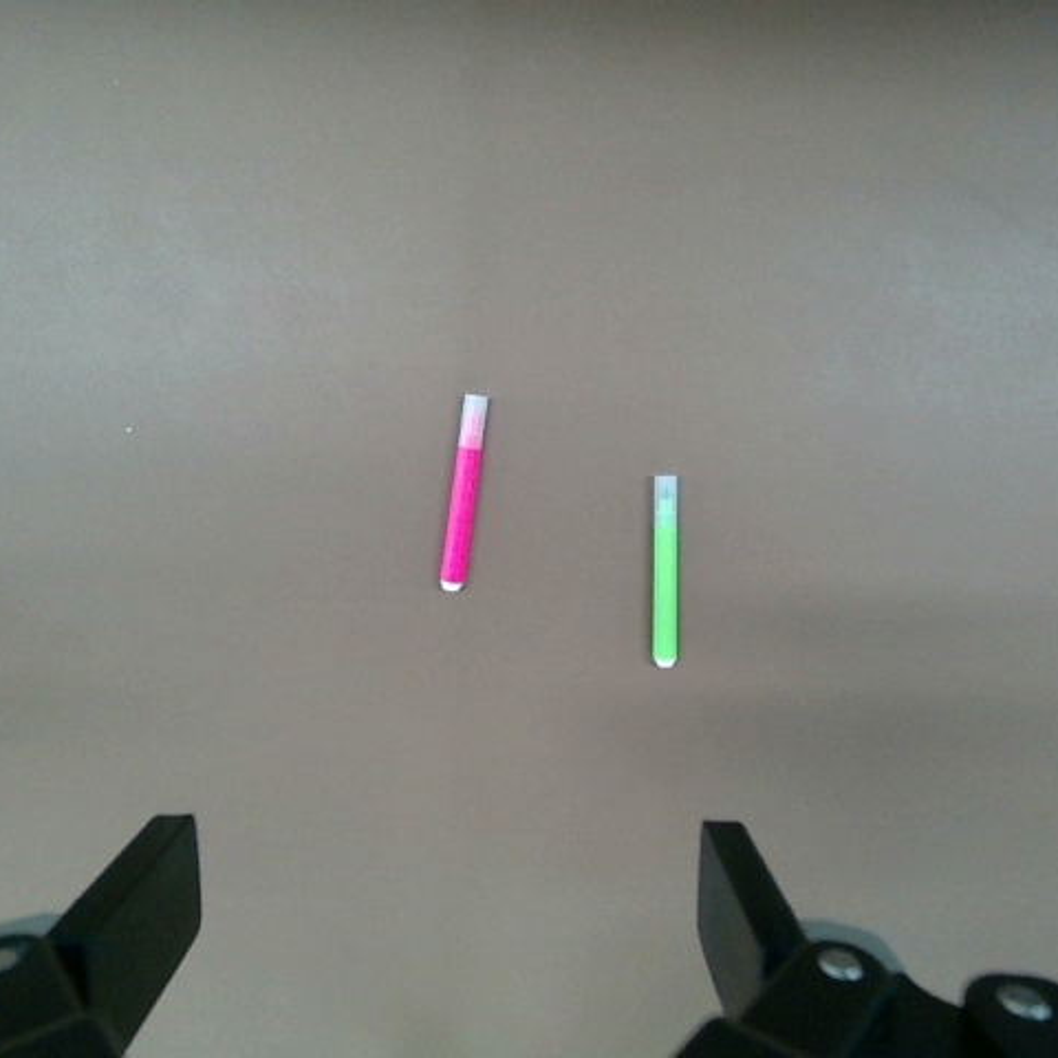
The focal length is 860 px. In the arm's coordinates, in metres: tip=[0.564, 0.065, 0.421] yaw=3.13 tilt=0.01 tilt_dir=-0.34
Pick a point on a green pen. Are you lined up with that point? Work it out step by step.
Green pen: pixel (664, 512)
Where the gripper would land: (498, 549)
Gap right in the image ~ 0.113 m
Gap up in the image ~ 0.024 m
Image right, in the arm's axes = (cos(yaw), sin(yaw)) = (cos(3.13), sin(3.13)) = (-1.000, 0.012)
Image up, in the arm's axes = (-sin(yaw), cos(yaw)) = (-0.012, -1.000)
Move = gap right * image right + gap up * image up = 0.113 * (-1.000, 0.012) + 0.024 * (-0.012, -1.000) = (-0.113, -0.023) m
New position = tip + move = (0.564, 0.065) + (-0.113, -0.023) = (0.451, 0.042) m
Length of the move = sqrt((-0.113)**2 + (-0.023)**2) = 0.115 m
Lined up (within 0.02 m)? 0.115 >= 0.02, so no
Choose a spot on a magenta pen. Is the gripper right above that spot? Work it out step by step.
Magenta pen: pixel (477, 406)
Where the gripper would land: (498, 549)
Gap right in the image ~ -0.013 m
Gap up in the image ~ 0.097 m
Image right, in the arm's axes = (cos(yaw), sin(yaw)) = (cos(3.13), sin(3.13)) = (-1.000, 0.012)
Image up, in the arm's axes = (-sin(yaw), cos(yaw)) = (-0.012, -1.000)
Move = gap right * image right + gap up * image up = -0.013 * (-1.000, 0.012) + 0.097 * (-0.012, -1.000) = (0.012, -0.097) m
New position = tip + move = (0.564, 0.065) + (0.012, -0.097) = (0.576, -0.032) m
Length of the move = sqrt(0.012**2 + (-0.097)**2) = 0.098 m
Lined up (within 0.02 m)? 0.098 >= 0.02, so no
